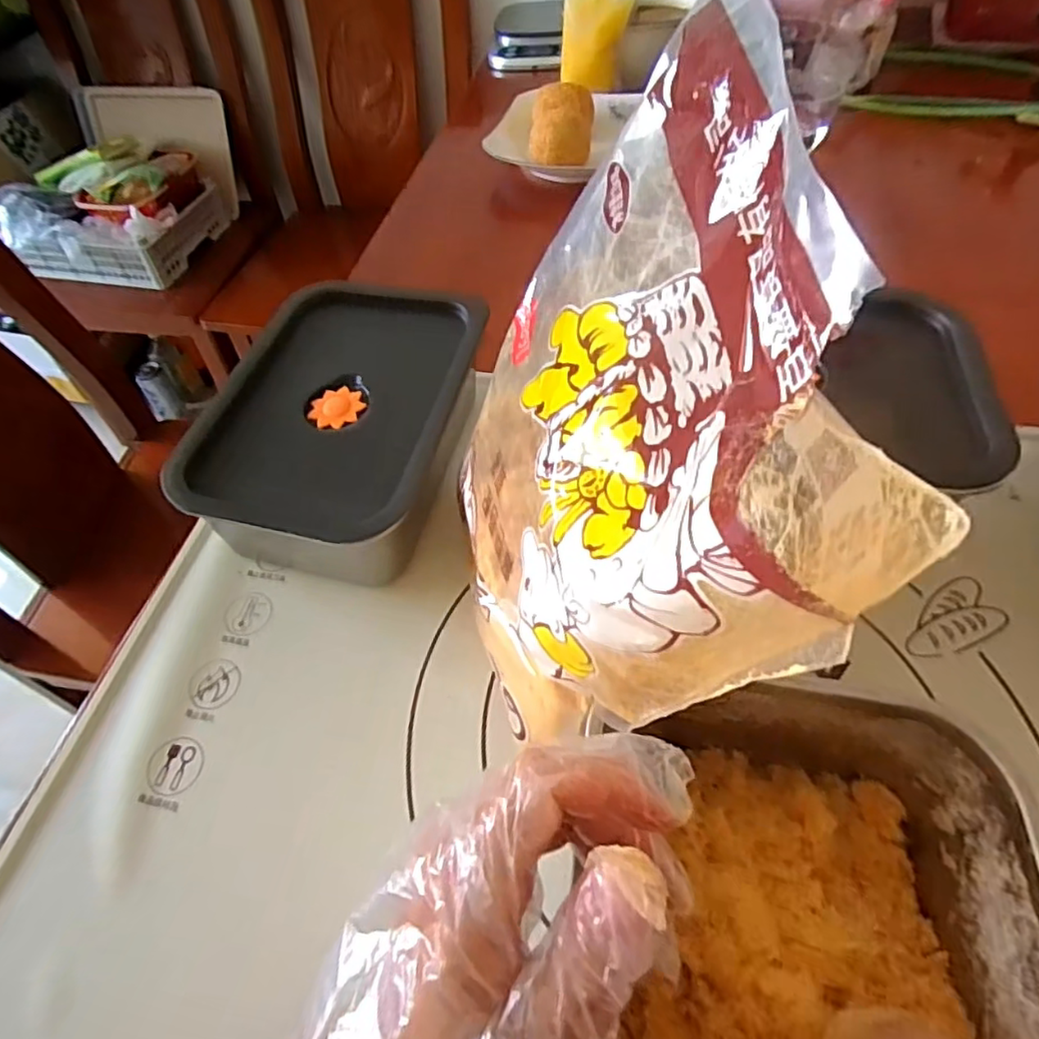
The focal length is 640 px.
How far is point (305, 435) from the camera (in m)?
0.396
